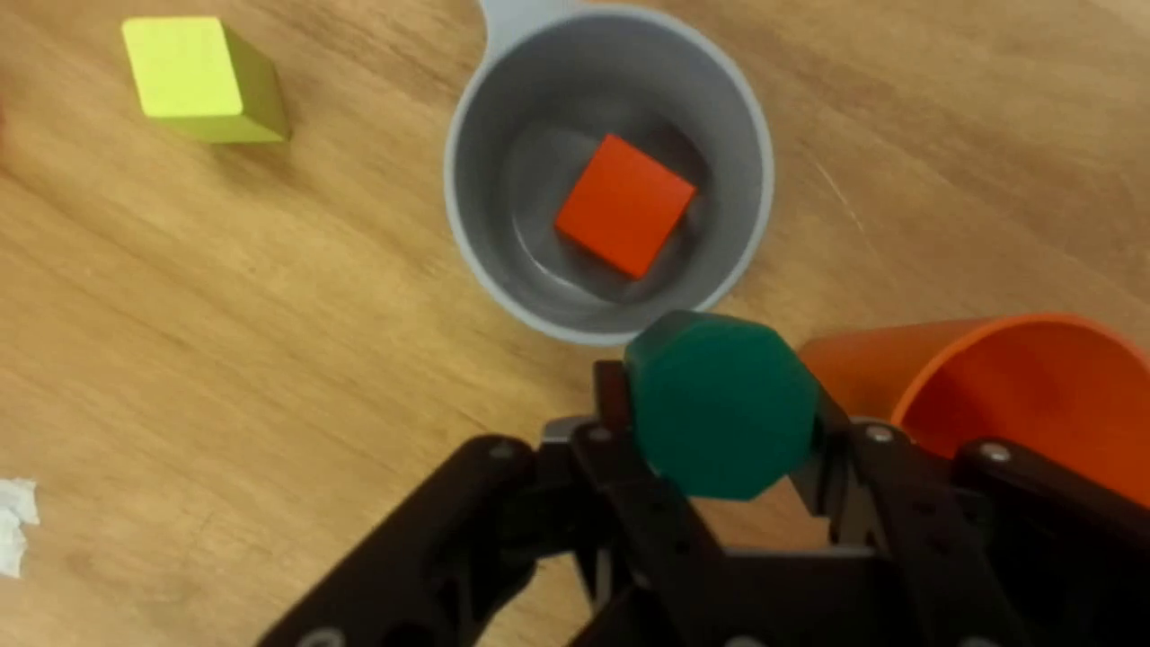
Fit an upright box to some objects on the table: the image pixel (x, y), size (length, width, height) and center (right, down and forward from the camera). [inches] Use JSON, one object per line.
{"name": "yellow-green block", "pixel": [195, 76], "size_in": [1.3, 1.3, 1.4], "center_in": [-4.4, -2.9, 8.2]}

